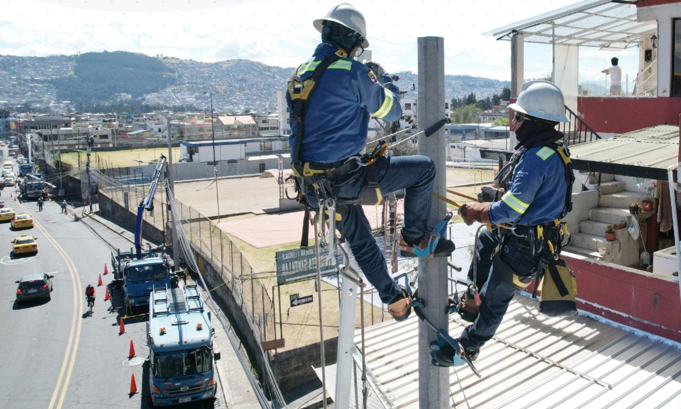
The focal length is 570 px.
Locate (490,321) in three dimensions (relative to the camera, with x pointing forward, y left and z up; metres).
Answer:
(4.52, -1.19, -0.93)

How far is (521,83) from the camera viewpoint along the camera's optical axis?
1611 cm

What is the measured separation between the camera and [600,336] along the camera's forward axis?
9219 millimetres

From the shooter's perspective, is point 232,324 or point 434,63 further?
point 232,324

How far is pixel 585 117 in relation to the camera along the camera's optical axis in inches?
603

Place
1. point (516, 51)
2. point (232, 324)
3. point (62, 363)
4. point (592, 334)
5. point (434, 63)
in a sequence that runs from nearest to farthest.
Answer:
point (434, 63) → point (592, 334) → point (516, 51) → point (62, 363) → point (232, 324)

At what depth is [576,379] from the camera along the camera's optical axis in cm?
770

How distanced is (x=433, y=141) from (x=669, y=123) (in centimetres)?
1180

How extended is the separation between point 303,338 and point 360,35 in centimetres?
1728

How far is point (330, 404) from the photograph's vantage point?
17.6 meters

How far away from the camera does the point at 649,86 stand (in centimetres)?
1761

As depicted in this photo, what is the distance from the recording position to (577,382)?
7609 millimetres

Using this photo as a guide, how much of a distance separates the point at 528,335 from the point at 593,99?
8.33 meters

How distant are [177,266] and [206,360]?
1563cm

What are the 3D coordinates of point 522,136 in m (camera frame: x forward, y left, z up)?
(4.41, -1.42, 0.53)

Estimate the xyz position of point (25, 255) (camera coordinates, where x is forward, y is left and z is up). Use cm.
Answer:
(3944, 2193, -354)

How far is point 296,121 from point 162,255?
2751 cm

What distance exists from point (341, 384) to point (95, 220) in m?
53.9

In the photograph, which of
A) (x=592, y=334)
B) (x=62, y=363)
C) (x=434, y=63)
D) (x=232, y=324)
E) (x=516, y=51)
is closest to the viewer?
(x=434, y=63)

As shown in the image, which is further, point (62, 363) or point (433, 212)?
point (62, 363)

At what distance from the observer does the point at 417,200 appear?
4.07 m

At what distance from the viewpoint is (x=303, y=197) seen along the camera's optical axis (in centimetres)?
442

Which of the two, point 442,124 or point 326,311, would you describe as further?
point 326,311
